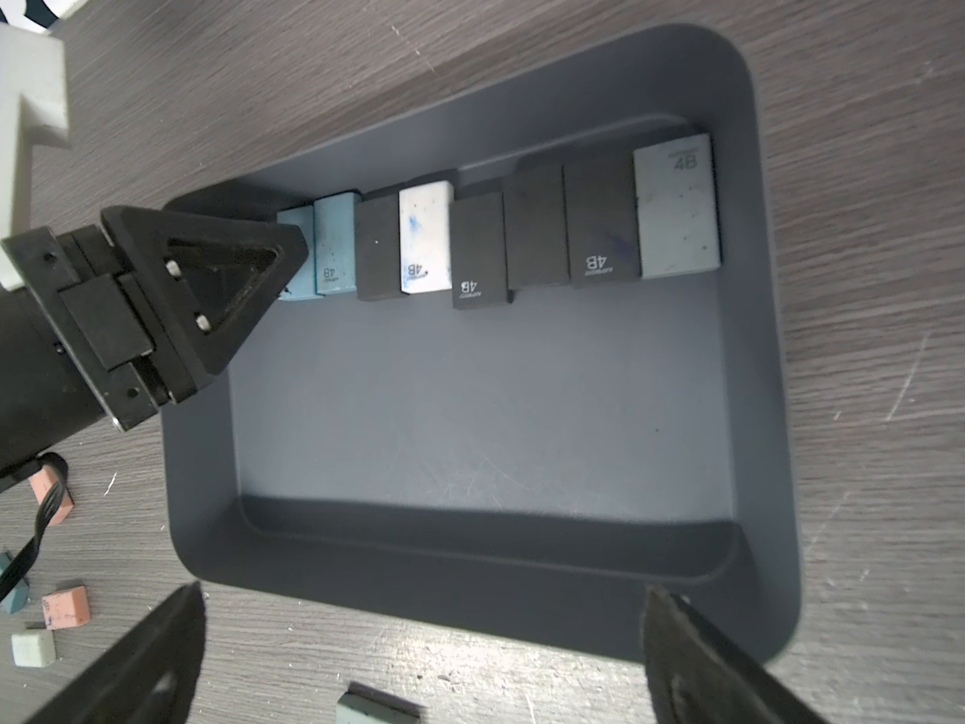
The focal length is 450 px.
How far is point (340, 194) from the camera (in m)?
0.227
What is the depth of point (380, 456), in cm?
22.9
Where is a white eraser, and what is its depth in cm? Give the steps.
Position in the image: (424, 202)
Opposite edges: (426, 184), (426, 291)
Span in pixels = 291 − 184 = 107 px
Actual span ≈ 4.6 cm
Distance from the camera = focal length × actual span / span in pixels = 450 × 4.6 / 107 = 19.3 cm
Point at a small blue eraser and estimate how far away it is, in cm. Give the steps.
Position in the image: (335, 210)
Opposite edges: (336, 194), (339, 293)
Span in pixels = √((339 − 336)² + (293 − 194)²) = 99 px
Actual span ≈ 4.7 cm
Distance from the camera = focal length × actual span / span in pixels = 450 × 4.7 / 99 = 21.4 cm
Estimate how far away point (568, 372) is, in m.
0.190
